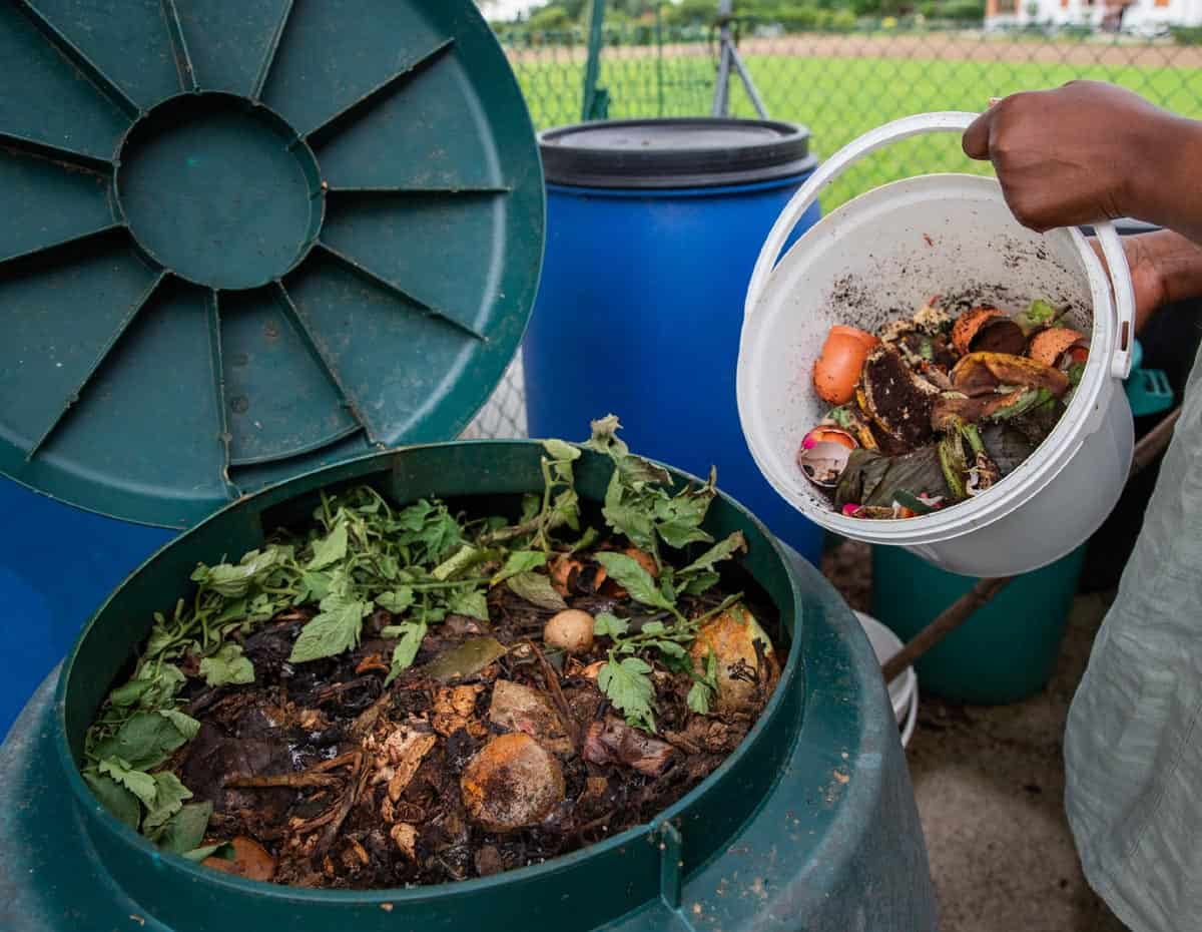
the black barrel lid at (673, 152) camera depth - 216 centimetres
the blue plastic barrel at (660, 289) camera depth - 223 centimetres
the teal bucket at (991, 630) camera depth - 237 centimetres
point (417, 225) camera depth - 178 centimetres
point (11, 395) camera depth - 160 centimetres
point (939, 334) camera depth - 170 centimetres
